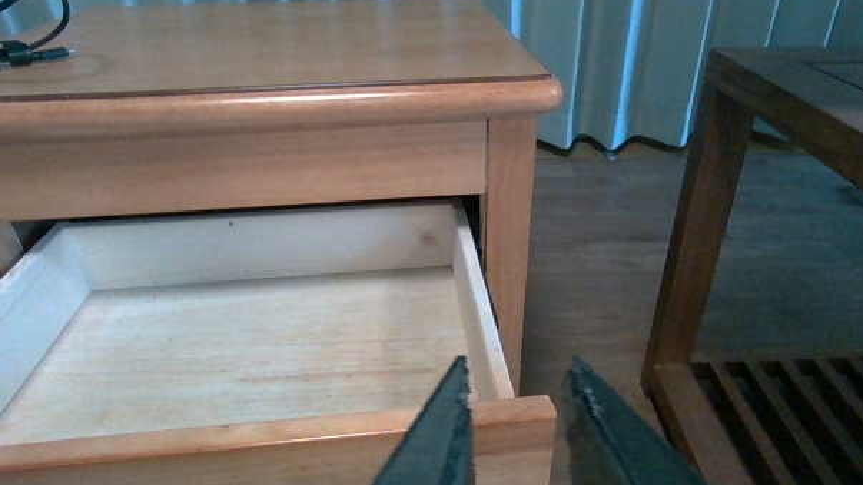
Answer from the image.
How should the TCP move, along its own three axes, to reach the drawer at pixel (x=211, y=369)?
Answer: Go 19.6cm to the left, 22.9cm down and 24.6cm forward.
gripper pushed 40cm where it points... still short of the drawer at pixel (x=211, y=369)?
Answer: No.
